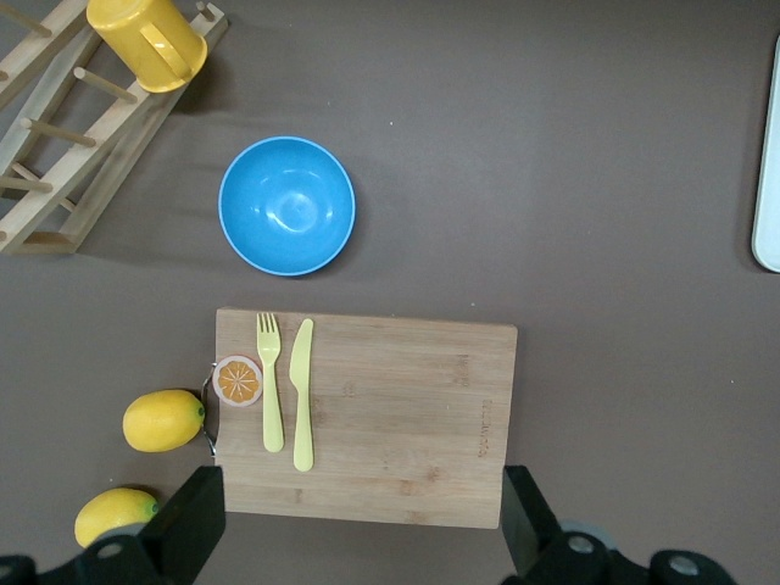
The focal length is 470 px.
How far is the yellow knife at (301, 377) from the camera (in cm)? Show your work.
Physical size ≈ 16.7 cm
Opposite edges: (301, 326), (301, 471)
Size in pixels = 471 − 326 = 145 px
Distance from the camera = focal length × physical size / size in pixels = 470 × 16.7 / 145 = 54.1 cm
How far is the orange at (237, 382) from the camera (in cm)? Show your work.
Physical size ≈ 5.7 cm
Opposite edges: (237, 355), (237, 405)
Size in pixels = 405 − 355 = 50 px
Distance from the camera = focal length × physical size / size in pixels = 470 × 5.7 / 50 = 53.6 cm
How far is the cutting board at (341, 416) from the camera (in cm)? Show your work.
Physical size ≈ 32.4 cm
Opposite edges: (220, 409), (507, 427)
Size in pixels = √((507 − 220)² + (427 − 409)²) = 288 px
Distance from the camera = focal length × physical size / size in pixels = 470 × 32.4 / 288 = 52.9 cm
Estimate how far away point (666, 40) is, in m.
0.491
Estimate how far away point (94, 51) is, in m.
0.499
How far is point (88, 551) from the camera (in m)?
0.104
